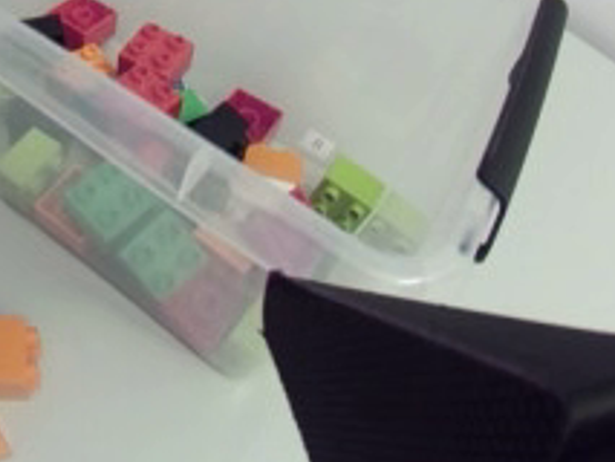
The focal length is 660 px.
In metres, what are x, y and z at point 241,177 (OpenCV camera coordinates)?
(-0.016, -0.013, 0.156)

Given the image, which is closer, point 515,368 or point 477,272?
point 515,368

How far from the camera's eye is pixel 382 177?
365mm

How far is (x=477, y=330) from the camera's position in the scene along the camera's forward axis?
74 mm

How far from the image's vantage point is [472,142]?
201 mm

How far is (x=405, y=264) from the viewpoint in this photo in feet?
0.514

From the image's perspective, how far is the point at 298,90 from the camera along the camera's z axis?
0.356 m

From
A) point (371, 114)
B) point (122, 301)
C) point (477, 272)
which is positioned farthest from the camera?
point (477, 272)

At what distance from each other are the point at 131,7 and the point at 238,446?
10.14 inches

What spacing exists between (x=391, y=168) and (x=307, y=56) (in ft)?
0.250

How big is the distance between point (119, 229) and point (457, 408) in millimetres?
200

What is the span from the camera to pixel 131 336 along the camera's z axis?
0.309m

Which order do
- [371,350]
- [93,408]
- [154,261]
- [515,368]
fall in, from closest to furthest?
[515,368] < [371,350] < [154,261] < [93,408]

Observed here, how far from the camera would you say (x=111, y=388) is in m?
0.294

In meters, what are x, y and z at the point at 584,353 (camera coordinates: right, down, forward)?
(0.030, 0.014, 0.065)

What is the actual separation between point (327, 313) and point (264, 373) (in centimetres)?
23.5

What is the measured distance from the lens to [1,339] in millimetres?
258

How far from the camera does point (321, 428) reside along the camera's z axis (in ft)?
0.318

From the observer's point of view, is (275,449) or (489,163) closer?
(489,163)

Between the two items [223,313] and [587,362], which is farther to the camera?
[223,313]

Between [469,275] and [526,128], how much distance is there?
0.203 metres

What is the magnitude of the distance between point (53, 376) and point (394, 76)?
219 mm

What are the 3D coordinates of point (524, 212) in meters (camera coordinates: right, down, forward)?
(0.143, -0.007, 0.416)
